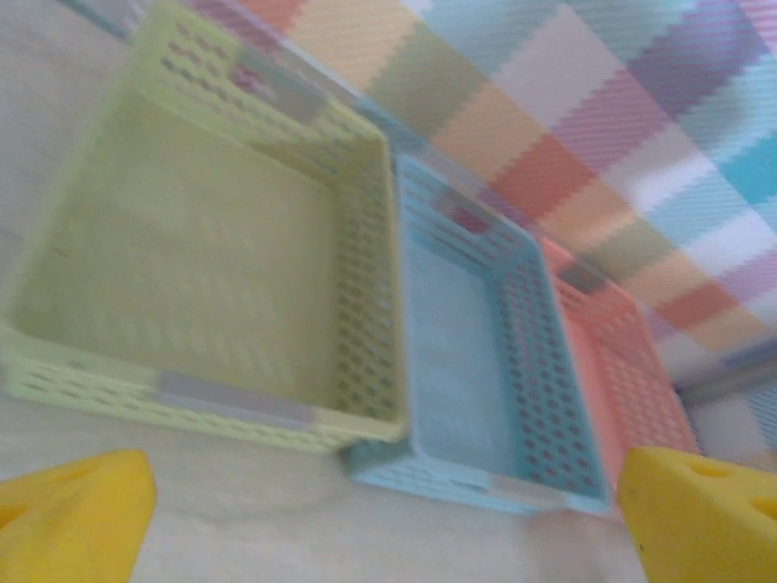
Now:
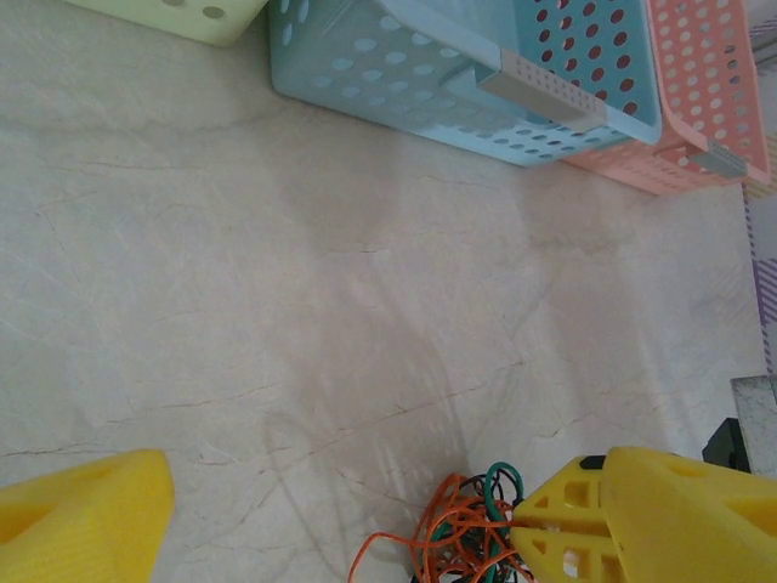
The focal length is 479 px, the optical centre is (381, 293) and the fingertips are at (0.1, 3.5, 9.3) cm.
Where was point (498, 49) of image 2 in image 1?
[489, 475]
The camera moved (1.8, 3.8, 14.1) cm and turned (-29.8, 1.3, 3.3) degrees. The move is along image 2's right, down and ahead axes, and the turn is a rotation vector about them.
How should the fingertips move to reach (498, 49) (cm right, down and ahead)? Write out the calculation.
Match in image 1: (489, 475)
Lens distortion: small
With the camera's turn undone = (489, 475) rotated by (29.8, -1.3, -3.3) degrees = (475, 211)
Disparity in y = 211 − 49 = 162 px
Pixels from centre = 211 − 293 = -82 px
Depth = (focal length × move down − pixels from centre × move ahead) ÷ disparity = (479 × 3.8 − (-82) × 14.1) ÷ 162 = (1820.2 − (-1156.2)) ÷ 162 = 2976.4 ÷ 162 = 18.4 cm
Right of the camera = (x − centre x) × depth ÷ focal length = (498 − 381) × 18.4 ÷ 479 = 4.5 cm
Down from the camera = (y − centre y) × depth ÷ focal length = (49 − 293) × 18.4 ÷ 479 = -9.4 cm
Offset = (right, down, depth) − fingertips = (4.5, -9.4, 18.4) − (0.1, 3.5, 9.3) = (4.4, -12.9, 9.1) cm
Between the fingers? no
